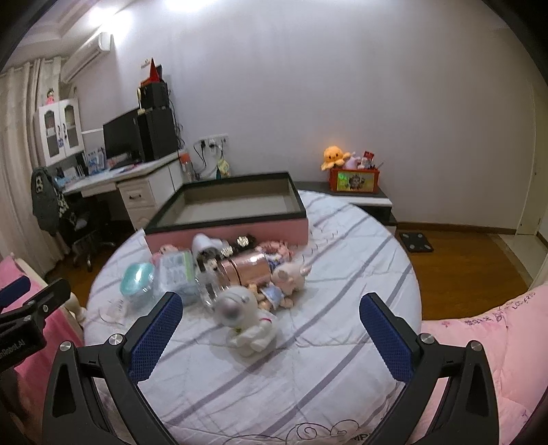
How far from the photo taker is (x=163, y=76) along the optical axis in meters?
1.18

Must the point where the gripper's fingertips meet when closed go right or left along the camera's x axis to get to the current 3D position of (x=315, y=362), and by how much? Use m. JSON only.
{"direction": "right", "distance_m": 0.043}

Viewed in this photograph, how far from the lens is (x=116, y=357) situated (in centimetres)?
5.0

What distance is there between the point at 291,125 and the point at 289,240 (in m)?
1.27

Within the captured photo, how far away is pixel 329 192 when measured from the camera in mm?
1327

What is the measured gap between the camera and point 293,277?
24.5 centimetres

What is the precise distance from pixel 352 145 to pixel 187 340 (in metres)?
1.53

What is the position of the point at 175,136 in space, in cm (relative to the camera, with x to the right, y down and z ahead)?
(-72.7, -75.7, 138.4)

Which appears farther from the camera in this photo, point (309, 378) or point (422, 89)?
point (422, 89)

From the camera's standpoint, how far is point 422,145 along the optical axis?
1.21 meters

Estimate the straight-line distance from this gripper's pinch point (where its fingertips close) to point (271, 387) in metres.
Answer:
0.11

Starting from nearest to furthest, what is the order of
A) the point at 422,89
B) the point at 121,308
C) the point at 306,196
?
1. the point at 121,308
2. the point at 306,196
3. the point at 422,89

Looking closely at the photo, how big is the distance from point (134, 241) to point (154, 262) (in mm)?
152

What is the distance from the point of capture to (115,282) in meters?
0.28

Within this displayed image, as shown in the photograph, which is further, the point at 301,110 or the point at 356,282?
the point at 301,110

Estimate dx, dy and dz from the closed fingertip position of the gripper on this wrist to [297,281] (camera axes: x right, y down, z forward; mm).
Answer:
(32, 19, 117)

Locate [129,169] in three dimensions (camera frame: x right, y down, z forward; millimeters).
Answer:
(-986, -462, 1200)

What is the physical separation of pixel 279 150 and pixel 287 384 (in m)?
1.49

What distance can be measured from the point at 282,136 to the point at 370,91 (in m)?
0.74

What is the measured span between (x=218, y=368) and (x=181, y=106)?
1736 millimetres

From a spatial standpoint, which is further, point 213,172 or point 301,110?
point 213,172

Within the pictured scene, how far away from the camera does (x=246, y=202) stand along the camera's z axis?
0.50 meters

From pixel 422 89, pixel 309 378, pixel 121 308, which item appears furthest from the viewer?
pixel 422 89

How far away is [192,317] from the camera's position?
0.23m

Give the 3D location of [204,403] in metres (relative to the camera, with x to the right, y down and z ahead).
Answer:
(-0.060, 0.155, 0.142)

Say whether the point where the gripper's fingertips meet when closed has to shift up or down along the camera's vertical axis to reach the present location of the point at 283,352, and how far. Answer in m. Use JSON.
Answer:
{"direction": "down", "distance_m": 0.082}

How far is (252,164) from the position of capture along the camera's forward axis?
1528 millimetres
